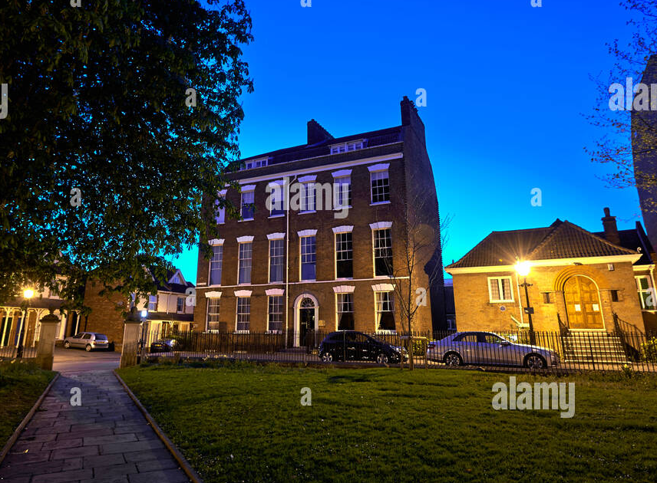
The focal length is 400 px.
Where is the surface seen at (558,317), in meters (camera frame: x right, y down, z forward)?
(12.77, 4.20, 23.40)

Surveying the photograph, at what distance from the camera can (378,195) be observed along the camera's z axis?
95.0ft

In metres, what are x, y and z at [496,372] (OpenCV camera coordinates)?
(5.80, 4.56, 14.45)

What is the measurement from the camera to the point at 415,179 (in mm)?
29623

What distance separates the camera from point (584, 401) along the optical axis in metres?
9.56

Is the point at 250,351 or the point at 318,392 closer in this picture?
the point at 318,392

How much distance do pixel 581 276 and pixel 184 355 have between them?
23.8 metres

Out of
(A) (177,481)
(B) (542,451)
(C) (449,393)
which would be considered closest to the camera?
(A) (177,481)

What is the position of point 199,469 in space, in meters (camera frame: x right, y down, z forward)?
(-1.76, 3.07, 5.40)

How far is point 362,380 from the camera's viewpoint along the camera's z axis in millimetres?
12821

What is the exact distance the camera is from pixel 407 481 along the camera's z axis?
4.96 metres

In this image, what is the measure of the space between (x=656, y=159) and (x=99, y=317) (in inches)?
1895

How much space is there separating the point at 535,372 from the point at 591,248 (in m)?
14.5

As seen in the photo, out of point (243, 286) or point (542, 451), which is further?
point (243, 286)

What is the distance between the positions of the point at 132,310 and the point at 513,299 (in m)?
22.0

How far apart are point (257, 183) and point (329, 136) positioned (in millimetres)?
8418

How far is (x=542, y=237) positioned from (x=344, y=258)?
14270 millimetres

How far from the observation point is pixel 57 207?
30.5ft

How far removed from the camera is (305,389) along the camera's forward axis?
32.0ft

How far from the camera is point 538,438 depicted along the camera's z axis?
263 inches

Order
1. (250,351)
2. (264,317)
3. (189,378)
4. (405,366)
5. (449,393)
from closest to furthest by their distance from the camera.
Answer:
(449,393), (189,378), (405,366), (250,351), (264,317)

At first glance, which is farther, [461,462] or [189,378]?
[189,378]

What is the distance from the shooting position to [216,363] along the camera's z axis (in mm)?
18900
